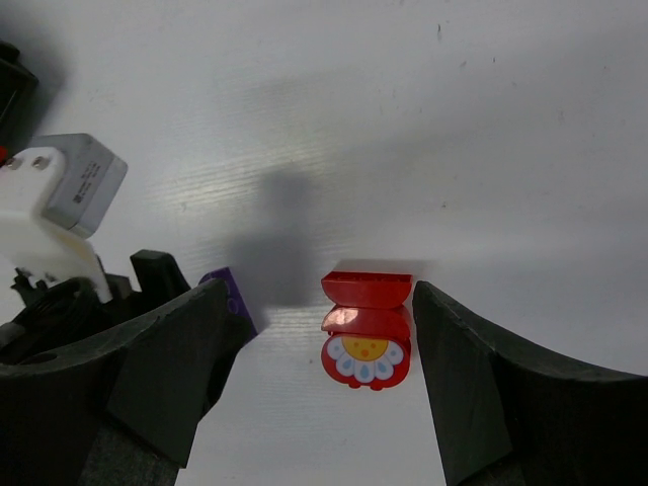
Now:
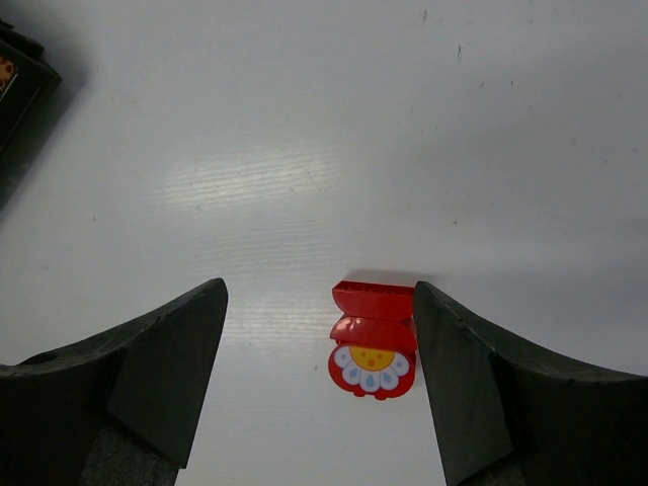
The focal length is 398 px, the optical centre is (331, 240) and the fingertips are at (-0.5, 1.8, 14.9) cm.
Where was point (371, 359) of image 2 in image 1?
[364, 349]
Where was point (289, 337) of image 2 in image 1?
[281, 332]
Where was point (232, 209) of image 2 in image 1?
[217, 204]
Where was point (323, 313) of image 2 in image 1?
[315, 305]
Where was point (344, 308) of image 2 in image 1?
[335, 298]
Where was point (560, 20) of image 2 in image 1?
out of view
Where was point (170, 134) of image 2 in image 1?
[151, 131]
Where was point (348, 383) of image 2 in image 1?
[343, 375]
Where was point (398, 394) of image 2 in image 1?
[393, 383]
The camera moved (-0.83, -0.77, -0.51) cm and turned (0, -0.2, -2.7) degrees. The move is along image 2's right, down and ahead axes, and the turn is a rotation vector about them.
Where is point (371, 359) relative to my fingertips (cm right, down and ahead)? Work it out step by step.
In image 1: (364, 349)
Lens distortion: small
Corrected for the turn = (364, 349) rotated by (0, 0.2, 2.7) degrees = (360, 350)
Parallax in x = 360 - 371 = -11 px
Pixels from centre = 360 - 331 = 29 px
Depth = (focal length * move right - pixels from centre * move ahead) / parallax = (398 * (-0.83) - 29 * (-0.51)) / (-11) = (-330.34 - (-14.79)) / (-11) = -315.55 / (-11) = 28.7 cm
Right of the camera = (x - centre x) * depth / focal length = (371 - 331) * 28.7 / 398 = 2.9 cm
Down from the camera = (y - centre y) * depth / focal length = (359 - 240) * 28.7 / 398 = 8.6 cm
Offset = (right, down, depth) - fingertips = (2.9, 8.6, 28.7) - (-0.5, 1.8, 14.9) = (3.4, 6.8, 13.8) cm
Would the fingertips close on that exact spot? no
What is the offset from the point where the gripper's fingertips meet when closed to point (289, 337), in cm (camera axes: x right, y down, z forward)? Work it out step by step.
In image 1: (281, 332)
Lens distortion: small
Corrected for the turn = (281, 332) rotated by (0, 0.2, 2.7) degrees = (278, 330)
Parallax in x = 278 - 289 = -11 px
Pixels from centre = 278 - 331 = -53 px
Depth = (focal length * move right - pixels from centre * move ahead) / parallax = (398 * (-0.83) - (-53) * (-0.51)) / (-11) = (-330.34 - 27.03) / (-11) = -357.37 / (-11) = 32.5 cm
Right of the camera = (x - centre x) * depth / focal length = (289 - 331) * 32.5 / 398 = -3.4 cm
Down from the camera = (y - centre y) * depth / focal length = (337 - 240) * 32.5 / 398 = 7.9 cm
Offset = (right, down, depth) - fingertips = (-3.4, 7.9, 32.5) - (-0.5, 1.8, 14.9) = (-2.9, 6.1, 17.6) cm
Would the fingertips close on that exact spot? no
